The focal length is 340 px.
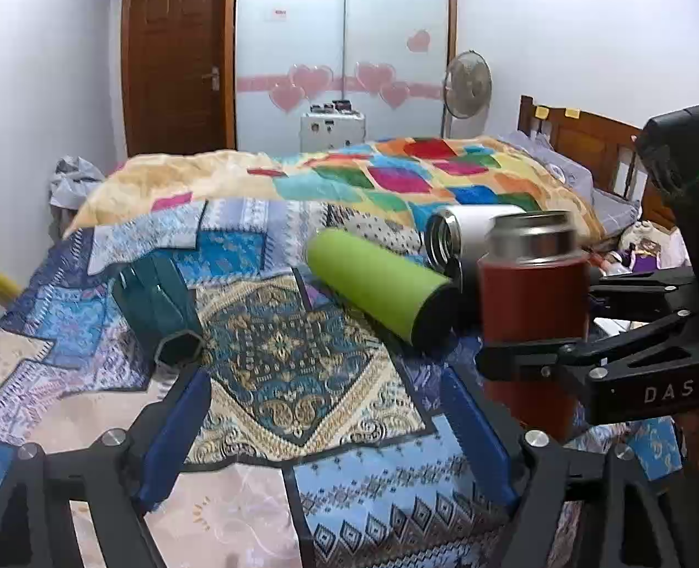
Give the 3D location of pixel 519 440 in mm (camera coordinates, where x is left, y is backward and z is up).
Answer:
(-45, -73, -40)

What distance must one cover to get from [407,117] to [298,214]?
1.929 m

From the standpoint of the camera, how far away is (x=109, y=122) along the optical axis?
193.6cm

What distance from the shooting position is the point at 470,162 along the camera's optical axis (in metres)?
1.047

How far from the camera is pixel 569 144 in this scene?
1272 mm

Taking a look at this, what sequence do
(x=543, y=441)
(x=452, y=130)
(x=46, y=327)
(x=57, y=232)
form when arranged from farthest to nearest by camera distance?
(x=452, y=130) → (x=57, y=232) → (x=46, y=327) → (x=543, y=441)

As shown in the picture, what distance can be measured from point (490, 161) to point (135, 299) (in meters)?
1.143

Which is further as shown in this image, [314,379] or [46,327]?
[46,327]

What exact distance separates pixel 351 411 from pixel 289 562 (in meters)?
0.120

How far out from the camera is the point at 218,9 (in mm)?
1817

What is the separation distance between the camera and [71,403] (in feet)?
0.642

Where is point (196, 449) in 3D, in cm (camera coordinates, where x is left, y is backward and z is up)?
(9.9, -18.7, -11.0)

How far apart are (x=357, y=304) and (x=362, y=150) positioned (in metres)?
0.945

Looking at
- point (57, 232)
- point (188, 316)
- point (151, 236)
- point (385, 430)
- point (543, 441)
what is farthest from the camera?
point (57, 232)

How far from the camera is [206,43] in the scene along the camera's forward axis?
6.402ft

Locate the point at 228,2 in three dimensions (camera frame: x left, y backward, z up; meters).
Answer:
(0.693, -1.415, 1.700)

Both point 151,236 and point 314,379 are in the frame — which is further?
point 151,236

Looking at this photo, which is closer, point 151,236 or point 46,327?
point 46,327

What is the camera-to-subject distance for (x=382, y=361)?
27.7cm

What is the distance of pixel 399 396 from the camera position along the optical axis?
0.244 m

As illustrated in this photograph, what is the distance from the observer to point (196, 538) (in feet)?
0.441

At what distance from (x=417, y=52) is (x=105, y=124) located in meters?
2.367

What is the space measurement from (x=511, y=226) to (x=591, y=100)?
5.294 feet
